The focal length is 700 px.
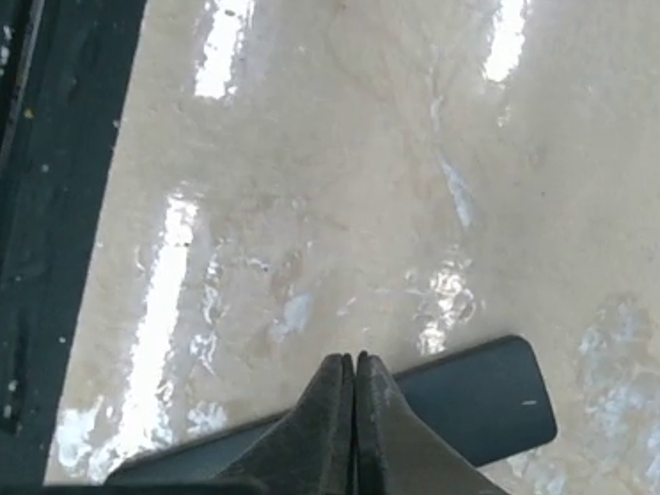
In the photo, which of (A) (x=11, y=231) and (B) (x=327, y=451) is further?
(A) (x=11, y=231)

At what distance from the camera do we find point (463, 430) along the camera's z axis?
225 millimetres

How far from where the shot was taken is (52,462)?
23.9cm

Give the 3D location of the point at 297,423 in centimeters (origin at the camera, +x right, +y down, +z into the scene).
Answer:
(-0.5, 2.6, 10.2)

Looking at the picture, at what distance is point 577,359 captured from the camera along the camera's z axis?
0.784 ft

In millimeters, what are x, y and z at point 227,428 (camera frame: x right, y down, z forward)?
(-35, 62, 239)

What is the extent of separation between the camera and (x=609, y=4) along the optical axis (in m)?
0.242

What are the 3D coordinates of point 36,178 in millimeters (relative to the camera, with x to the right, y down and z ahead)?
(-100, -23, 243)

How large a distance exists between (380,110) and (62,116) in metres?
0.108

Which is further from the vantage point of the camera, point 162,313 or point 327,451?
point 162,313

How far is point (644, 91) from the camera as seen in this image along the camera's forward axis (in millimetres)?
241

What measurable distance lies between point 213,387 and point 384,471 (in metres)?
0.165

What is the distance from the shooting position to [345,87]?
0.242 m

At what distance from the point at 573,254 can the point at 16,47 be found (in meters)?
0.203

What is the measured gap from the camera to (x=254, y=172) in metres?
0.241

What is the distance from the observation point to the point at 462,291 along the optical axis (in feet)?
0.787

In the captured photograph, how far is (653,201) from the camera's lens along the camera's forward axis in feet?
0.787

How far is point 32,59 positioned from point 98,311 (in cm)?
8.8

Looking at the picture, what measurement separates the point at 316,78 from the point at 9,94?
0.341 ft

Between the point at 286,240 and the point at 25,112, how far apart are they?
98 mm
